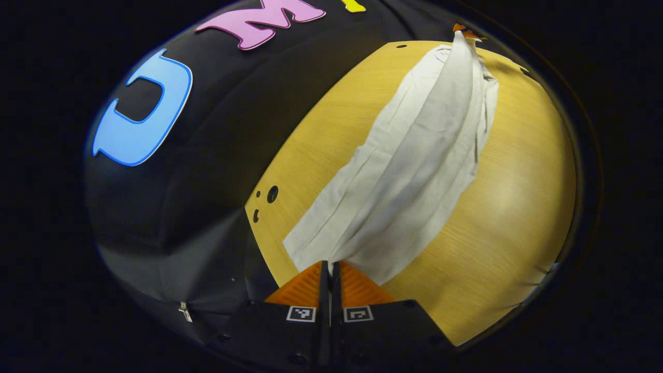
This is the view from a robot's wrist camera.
(1) Give me the range from the camera to the spot at (x=212, y=260).
Solution: around 41.9 centimeters
(2) In this picture, how far from the camera is the spot at (x=271, y=306)?
Solution: around 6.1 centimeters
(3) please estimate depth for the spot at (x=190, y=219)
Solution: around 38.6 centimeters
(4) In this picture, how far from the camera is the spot at (x=282, y=98)?
Solution: around 41.5 centimeters
(5) What distance separates the spot at (x=362, y=99) from the camera?
Solution: around 38.8 centimeters
(6) Range to the spot at (x=264, y=199)?
Solution: around 48.3 centimeters
(7) Is the gap between the camera and the spot at (x=340, y=311) smaller than 2.9 centimeters?
Solution: no
